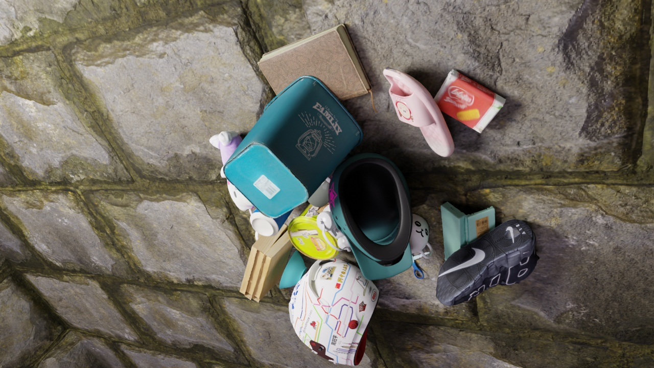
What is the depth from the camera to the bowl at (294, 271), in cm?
136.2
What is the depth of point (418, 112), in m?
0.875
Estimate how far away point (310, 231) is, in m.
1.171
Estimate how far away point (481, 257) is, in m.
1.000
